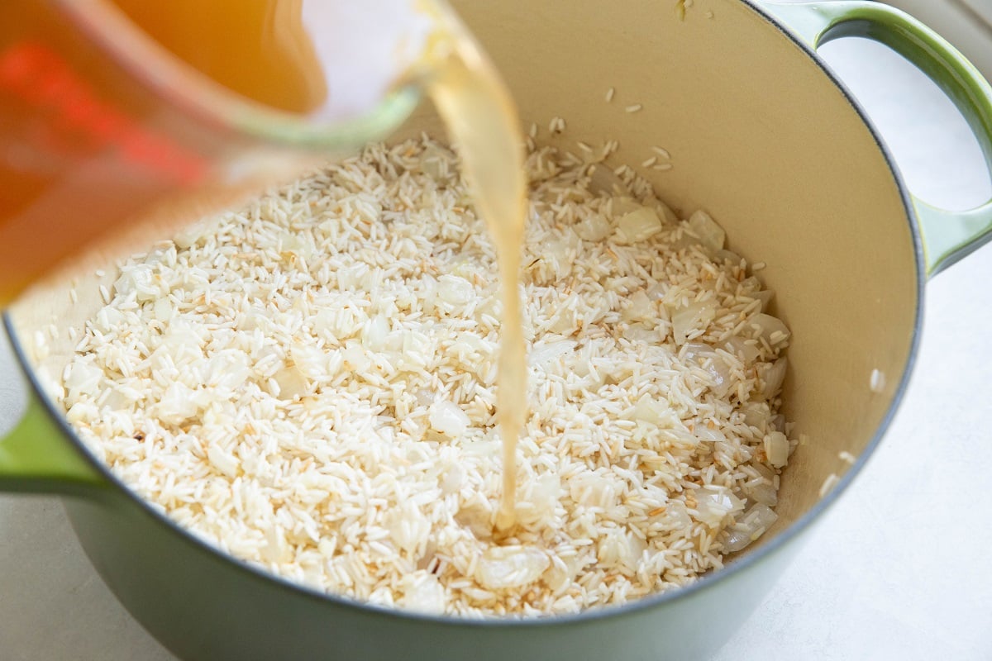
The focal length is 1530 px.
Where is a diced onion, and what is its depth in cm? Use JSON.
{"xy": [510, 566], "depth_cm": 43.1}
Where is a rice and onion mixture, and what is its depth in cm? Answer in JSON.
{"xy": [398, 384], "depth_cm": 47.3}
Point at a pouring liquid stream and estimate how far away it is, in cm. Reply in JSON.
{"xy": [503, 218], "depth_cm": 37.8}
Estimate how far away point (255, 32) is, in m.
0.381
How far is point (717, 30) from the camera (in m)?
0.484
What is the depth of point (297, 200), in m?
0.527
